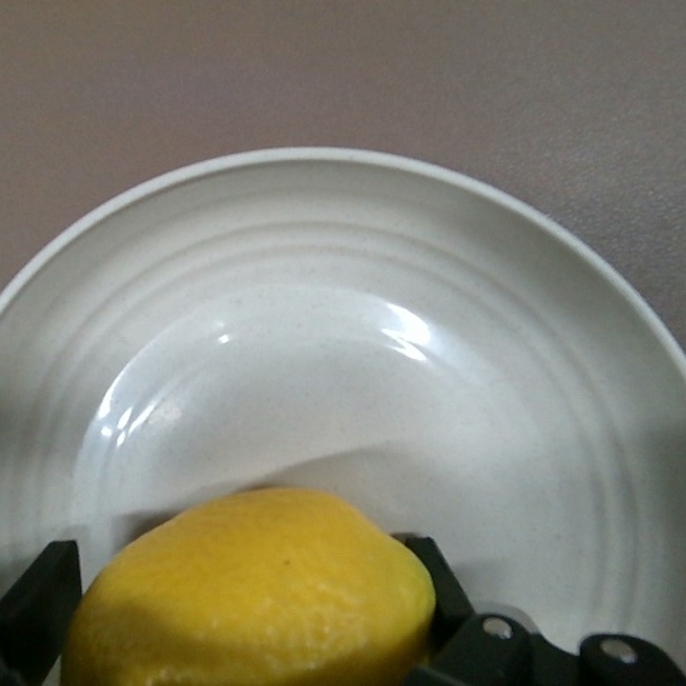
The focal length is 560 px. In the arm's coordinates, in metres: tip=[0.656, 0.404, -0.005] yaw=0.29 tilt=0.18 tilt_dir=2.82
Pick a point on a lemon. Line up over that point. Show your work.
Lemon: pixel (266, 586)
Going straight down, the gripper lands at: (244, 546)
Gap right in the picture ≈ 0.016 m
Gap up in the picture ≈ 0.014 m (measured parallel to the ground, though from here the point appears below the landing spot)
Picture right, in the arm's axes = (cos(yaw), sin(yaw)) = (cos(0.29), sin(0.29)) = (0.958, 0.286)
Picture up, in the arm's axes = (-sin(yaw), cos(yaw)) = (-0.286, 0.958)
Move = gap right × picture right + gap up × picture up = 0.016 × (0.958, 0.286) + 0.014 × (-0.286, 0.958) = (0.011, 0.018) m
Goal = tip + move = (0.656, 0.404) + (0.011, 0.018) = (0.667, 0.422) m
Length of the move = √(0.011² + 0.018²) = 0.021 m
Lined up already (within 0.02 m)? 0.021 ≥ 0.02, so no
